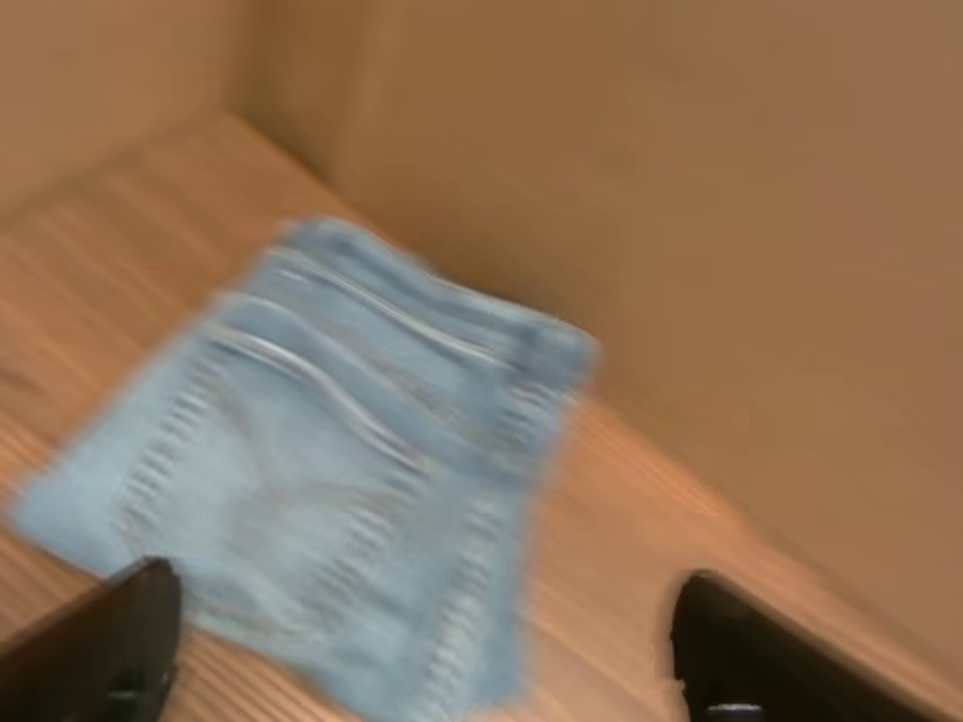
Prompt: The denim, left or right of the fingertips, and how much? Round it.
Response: 0.06 m to the left

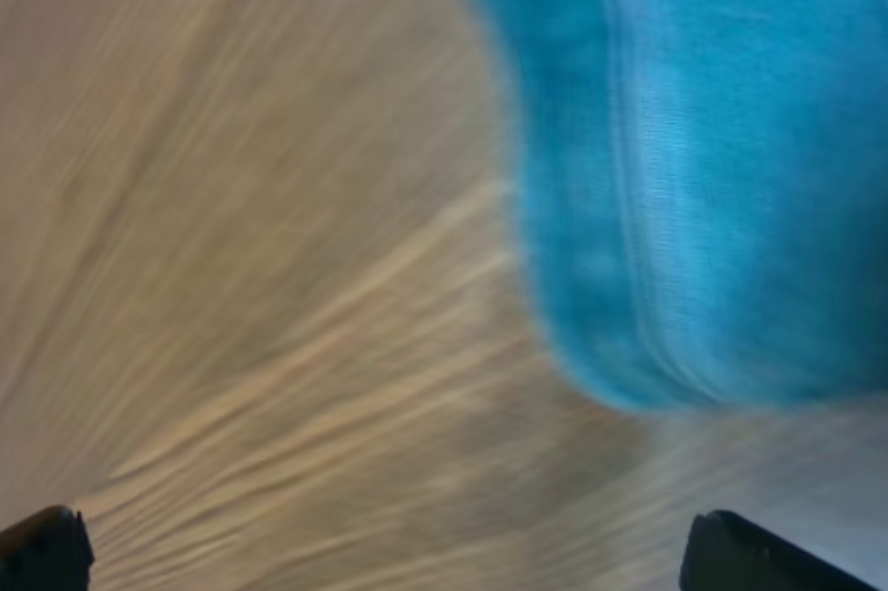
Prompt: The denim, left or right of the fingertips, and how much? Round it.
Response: 0.09 m to the right

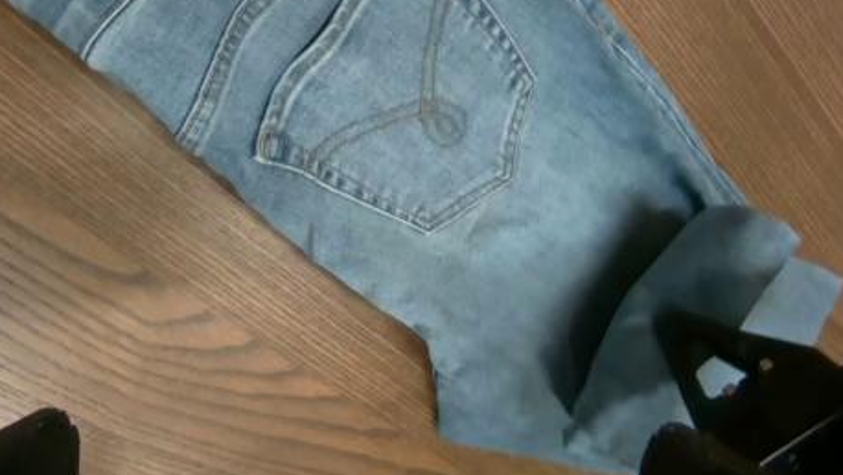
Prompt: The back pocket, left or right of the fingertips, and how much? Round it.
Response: 0.02 m to the right

